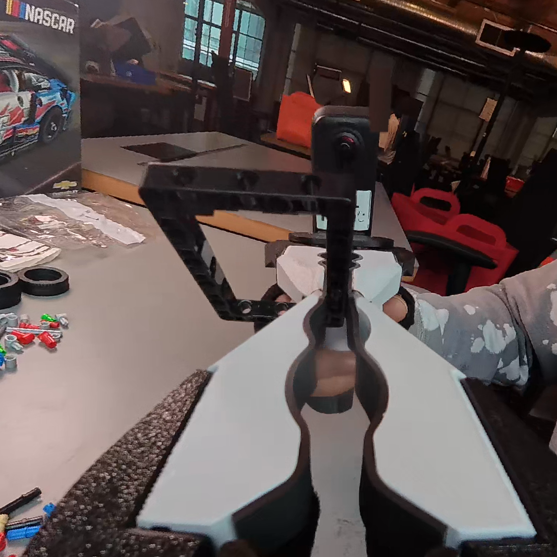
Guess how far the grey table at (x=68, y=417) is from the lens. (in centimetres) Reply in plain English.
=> In this image, the depth of the grey table at (x=68, y=417) is roughly 29.8 centimetres.
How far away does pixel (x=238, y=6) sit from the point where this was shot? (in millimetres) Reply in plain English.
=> The distance between the lens and pixel (x=238, y=6) is 5588 millimetres.
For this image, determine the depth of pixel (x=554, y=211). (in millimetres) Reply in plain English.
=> Pixel (x=554, y=211) has a depth from the camera of 1067 millimetres.
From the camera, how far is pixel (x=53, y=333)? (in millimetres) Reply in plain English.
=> In camera coordinates, pixel (x=53, y=333) has a depth of 382 millimetres.
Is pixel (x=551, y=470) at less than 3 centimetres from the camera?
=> No.
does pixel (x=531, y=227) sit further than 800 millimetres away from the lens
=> Yes.
